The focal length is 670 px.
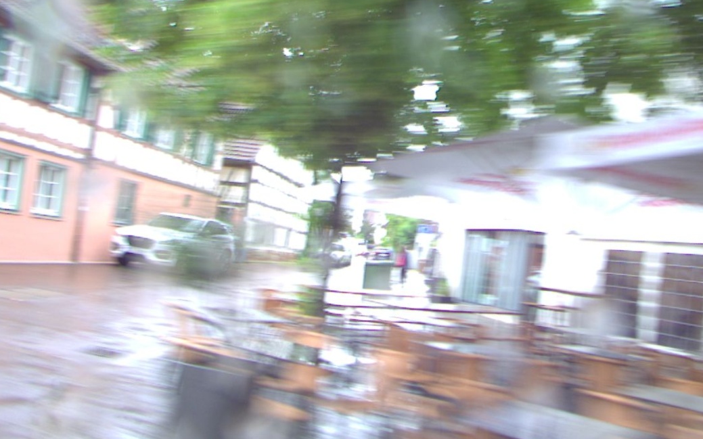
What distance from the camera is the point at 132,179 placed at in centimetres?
2033

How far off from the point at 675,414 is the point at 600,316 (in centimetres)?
282

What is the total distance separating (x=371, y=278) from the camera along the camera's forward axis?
68.8 feet

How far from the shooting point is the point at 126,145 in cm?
1992

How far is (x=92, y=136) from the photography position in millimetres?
18263

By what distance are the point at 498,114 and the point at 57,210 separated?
13.1m

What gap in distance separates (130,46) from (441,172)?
3.82 m

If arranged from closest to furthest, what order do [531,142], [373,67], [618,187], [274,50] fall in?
[274,50] → [373,67] → [618,187] → [531,142]

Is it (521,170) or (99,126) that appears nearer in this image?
(521,170)

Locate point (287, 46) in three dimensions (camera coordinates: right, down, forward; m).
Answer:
(-0.32, -0.84, 3.49)

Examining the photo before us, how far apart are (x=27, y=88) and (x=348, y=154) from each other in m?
12.0

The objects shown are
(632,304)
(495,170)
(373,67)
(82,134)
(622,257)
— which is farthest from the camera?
(82,134)

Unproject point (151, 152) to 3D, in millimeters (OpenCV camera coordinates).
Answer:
(-6022, -1930, 21125)

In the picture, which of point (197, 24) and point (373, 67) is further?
point (373, 67)

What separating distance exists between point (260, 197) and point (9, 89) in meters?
15.7

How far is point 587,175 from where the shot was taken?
4.94 m

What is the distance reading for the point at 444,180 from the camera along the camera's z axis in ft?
28.8

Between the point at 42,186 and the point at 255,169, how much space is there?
13.3m

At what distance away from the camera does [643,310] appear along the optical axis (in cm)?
1446

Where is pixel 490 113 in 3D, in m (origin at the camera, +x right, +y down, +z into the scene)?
(1.70, -1.24, 8.09)

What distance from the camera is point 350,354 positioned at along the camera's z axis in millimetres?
9642

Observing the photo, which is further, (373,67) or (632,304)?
(632,304)

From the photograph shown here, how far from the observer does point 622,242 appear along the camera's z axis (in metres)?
13.0
